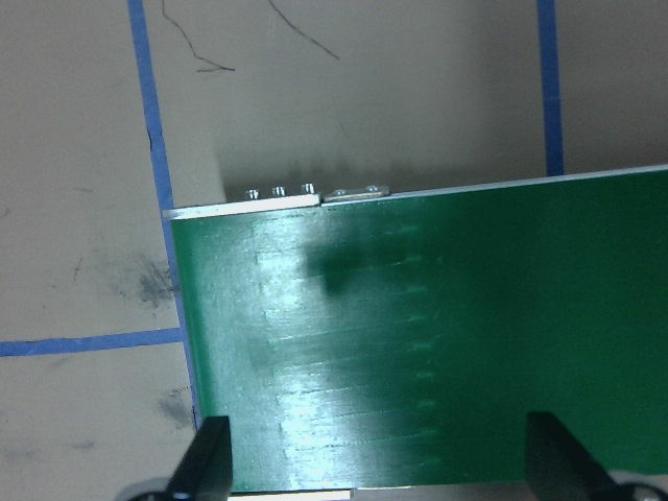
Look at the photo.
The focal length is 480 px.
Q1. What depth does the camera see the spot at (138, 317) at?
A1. 12.8 in from the camera.

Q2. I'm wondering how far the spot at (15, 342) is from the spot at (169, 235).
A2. Best guess: 5.5 in.

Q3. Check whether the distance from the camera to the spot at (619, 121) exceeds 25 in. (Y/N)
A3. N

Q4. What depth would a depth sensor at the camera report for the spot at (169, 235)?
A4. I'd estimate 12.3 in.

